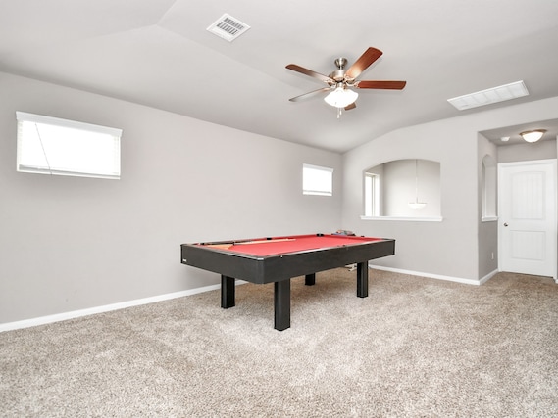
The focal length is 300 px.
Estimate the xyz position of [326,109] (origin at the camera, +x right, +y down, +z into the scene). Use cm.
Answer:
(69, -146, 439)

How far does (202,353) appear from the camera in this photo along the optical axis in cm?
230

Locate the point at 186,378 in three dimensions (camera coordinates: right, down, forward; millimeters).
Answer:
(-597, 1101, 1959)

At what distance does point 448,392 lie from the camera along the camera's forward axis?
1792mm

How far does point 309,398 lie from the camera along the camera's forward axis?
1737mm

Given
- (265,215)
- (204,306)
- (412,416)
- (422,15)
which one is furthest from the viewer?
(265,215)

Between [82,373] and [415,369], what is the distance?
2.25 m

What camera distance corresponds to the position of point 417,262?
5.10m

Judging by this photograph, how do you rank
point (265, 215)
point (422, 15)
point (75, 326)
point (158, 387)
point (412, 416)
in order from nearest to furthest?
point (412, 416) < point (158, 387) < point (422, 15) < point (75, 326) < point (265, 215)

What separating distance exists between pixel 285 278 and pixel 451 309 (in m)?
2.07

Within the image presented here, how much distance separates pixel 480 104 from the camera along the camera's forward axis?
4058mm

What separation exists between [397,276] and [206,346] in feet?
11.8

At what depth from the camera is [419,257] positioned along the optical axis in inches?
200

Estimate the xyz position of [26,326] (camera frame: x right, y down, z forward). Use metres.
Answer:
(-2.36, 1.10, 2.85)

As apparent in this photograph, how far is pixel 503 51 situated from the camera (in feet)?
9.27

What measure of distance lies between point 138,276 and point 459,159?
4.84 metres

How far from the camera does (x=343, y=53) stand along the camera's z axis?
2.88 metres

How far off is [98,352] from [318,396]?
5.61ft

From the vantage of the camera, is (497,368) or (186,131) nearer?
(497,368)

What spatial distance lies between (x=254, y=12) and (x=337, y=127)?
2948 millimetres

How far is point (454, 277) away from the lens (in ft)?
15.2

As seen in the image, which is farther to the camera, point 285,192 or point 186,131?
point 285,192

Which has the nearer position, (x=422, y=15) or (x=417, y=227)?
(x=422, y=15)
